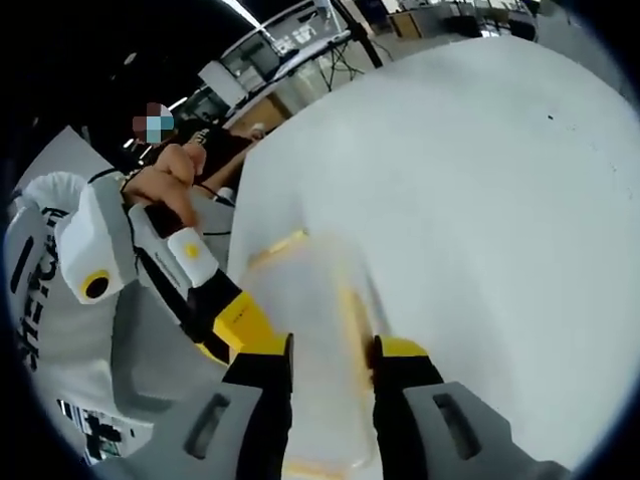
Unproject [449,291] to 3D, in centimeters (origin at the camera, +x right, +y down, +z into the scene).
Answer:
(10.6, 4.2, 14.8)

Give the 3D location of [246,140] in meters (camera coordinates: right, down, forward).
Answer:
(-0.386, -0.522, 0.982)

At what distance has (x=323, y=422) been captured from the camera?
0.473 ft

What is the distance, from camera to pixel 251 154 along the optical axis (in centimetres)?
58.9

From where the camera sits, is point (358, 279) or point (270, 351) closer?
point (270, 351)

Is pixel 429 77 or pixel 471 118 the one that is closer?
pixel 471 118

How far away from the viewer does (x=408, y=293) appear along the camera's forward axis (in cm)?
16.8

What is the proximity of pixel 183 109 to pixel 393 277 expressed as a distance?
5.051 m

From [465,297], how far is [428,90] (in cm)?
37.0

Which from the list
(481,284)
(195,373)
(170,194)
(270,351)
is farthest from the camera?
(195,373)

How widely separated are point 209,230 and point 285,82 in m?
1.890

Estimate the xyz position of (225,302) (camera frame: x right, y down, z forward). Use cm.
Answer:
(-4.6, 3.0, 9.4)

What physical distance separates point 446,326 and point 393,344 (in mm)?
77

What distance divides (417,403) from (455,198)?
0.195 m

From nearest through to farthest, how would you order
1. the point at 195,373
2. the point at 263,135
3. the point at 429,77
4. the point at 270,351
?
the point at 270,351 → the point at 195,373 → the point at 429,77 → the point at 263,135

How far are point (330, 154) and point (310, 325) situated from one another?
0.269 m

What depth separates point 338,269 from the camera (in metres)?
0.221

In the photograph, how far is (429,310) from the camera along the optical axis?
0.150 m

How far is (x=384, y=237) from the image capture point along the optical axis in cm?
20.8

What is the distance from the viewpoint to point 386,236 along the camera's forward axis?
0.208m

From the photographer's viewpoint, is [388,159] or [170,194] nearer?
[170,194]

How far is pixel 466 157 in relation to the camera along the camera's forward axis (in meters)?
0.191

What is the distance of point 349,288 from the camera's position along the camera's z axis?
0.203 meters
